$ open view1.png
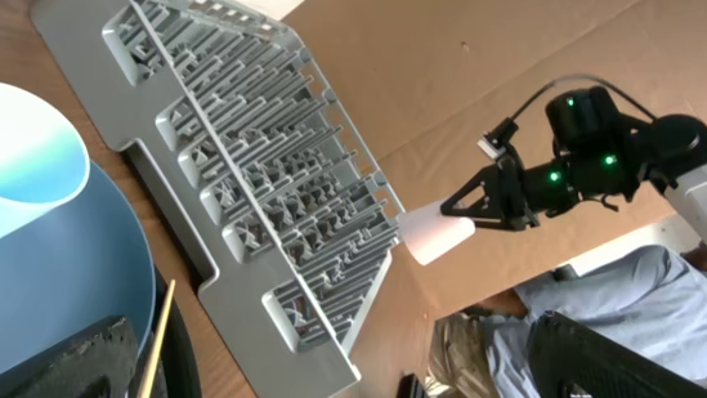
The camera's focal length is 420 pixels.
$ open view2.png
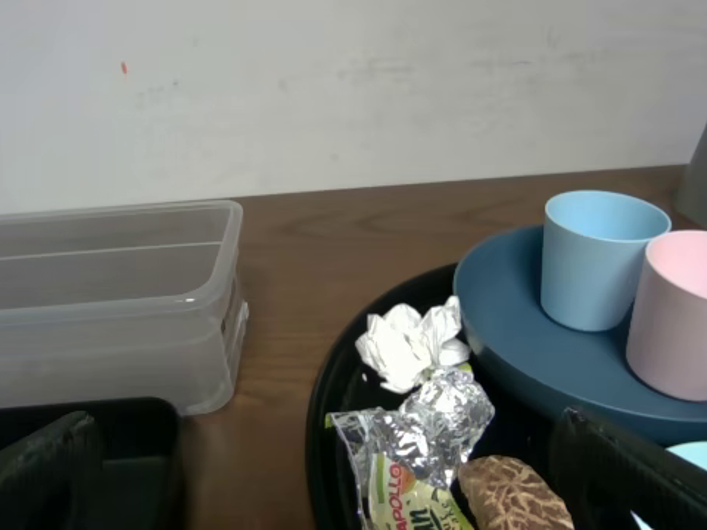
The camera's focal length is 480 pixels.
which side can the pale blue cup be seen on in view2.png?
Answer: right
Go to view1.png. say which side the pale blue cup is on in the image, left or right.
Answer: left
